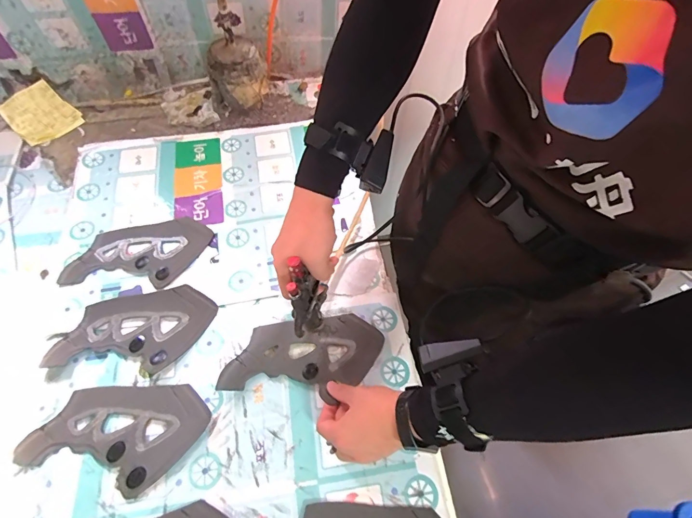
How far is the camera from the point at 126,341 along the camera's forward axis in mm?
532

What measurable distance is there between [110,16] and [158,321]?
0.60 meters

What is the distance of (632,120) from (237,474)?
522mm

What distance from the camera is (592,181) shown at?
268 millimetres

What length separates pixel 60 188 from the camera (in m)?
0.69

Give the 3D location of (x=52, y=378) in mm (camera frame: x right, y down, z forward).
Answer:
(-413, 168, 511)

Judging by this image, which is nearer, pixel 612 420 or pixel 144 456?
pixel 612 420

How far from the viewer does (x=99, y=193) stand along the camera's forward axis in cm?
67.3

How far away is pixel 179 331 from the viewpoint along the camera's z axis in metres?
0.54

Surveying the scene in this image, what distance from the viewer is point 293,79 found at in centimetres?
86.3

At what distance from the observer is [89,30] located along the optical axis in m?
0.72

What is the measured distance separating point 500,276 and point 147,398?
1.589 feet

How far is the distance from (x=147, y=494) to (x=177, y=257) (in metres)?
0.33

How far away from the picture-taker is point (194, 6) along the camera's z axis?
2.392 feet

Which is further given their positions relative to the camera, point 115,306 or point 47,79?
point 47,79

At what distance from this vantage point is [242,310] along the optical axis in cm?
56.4

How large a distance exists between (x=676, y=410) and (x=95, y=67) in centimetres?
105.9

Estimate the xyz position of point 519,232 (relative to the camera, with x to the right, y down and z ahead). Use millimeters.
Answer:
(167, -25, 350)

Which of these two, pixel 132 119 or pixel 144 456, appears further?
pixel 132 119

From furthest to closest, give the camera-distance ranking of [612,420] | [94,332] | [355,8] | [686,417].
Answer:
[94,332], [355,8], [612,420], [686,417]

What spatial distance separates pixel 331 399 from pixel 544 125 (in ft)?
1.33

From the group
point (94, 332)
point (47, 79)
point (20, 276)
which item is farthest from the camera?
point (47, 79)

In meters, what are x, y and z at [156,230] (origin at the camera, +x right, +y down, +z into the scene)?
(-0.330, -0.050, 0.635)
